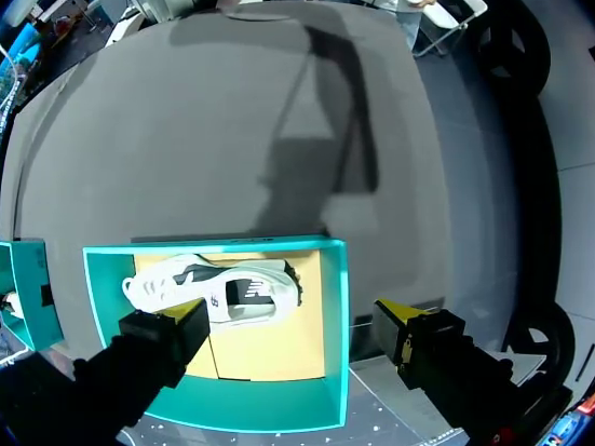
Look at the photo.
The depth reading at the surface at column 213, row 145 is 37.8 cm.
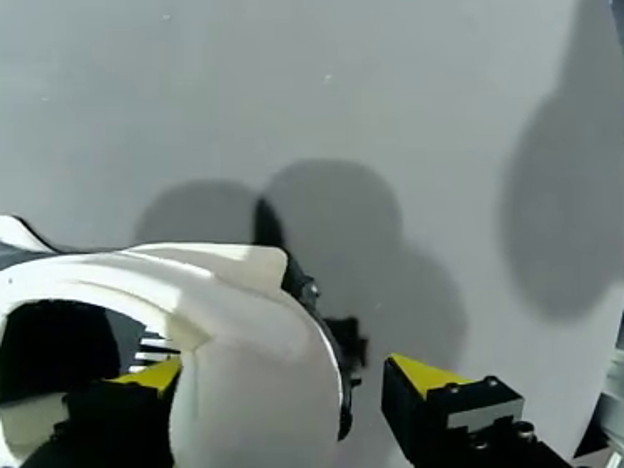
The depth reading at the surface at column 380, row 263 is 16.9 cm.
